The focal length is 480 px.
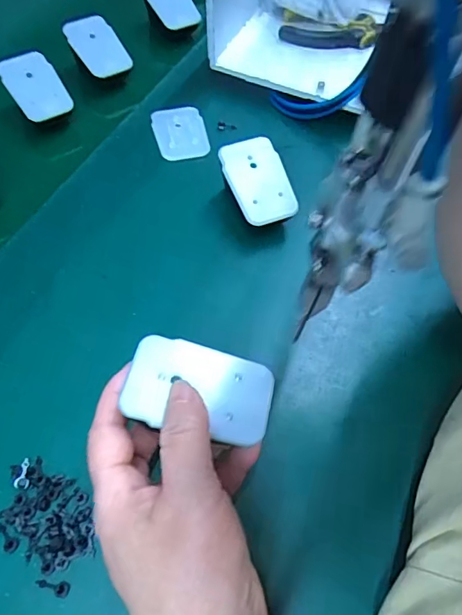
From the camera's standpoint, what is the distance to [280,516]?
0.275 meters

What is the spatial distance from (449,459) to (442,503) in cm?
2.2

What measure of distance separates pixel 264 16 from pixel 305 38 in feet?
0.195

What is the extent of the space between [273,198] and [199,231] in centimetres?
6.7

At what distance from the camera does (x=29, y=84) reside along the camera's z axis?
440mm

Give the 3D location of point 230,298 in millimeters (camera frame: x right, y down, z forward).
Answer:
(0, -7, 356)

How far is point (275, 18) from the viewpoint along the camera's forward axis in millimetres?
507

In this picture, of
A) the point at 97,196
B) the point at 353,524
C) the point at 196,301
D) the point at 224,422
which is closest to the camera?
the point at 224,422

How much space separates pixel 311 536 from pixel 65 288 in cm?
23.3

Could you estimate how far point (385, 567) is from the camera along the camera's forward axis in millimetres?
260

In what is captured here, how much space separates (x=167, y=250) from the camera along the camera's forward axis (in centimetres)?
37.9

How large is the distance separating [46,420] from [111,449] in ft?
0.326

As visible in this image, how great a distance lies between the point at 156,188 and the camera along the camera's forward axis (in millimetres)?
408

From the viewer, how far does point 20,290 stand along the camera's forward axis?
1.138 feet

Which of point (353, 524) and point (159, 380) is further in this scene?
point (353, 524)

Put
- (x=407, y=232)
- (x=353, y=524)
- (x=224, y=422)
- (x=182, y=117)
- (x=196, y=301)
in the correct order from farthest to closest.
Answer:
(x=182, y=117) > (x=196, y=301) > (x=353, y=524) > (x=224, y=422) > (x=407, y=232)

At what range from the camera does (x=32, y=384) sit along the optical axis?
31.2cm

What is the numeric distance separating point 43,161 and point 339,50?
311 millimetres

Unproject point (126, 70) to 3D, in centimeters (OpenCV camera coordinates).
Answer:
(-10.4, -23.6, 47.8)

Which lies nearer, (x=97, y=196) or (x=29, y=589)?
(x=29, y=589)

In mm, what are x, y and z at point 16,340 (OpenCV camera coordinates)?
(-145, 22, 327)

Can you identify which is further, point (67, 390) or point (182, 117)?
point (182, 117)

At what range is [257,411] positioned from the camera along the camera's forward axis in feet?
0.767
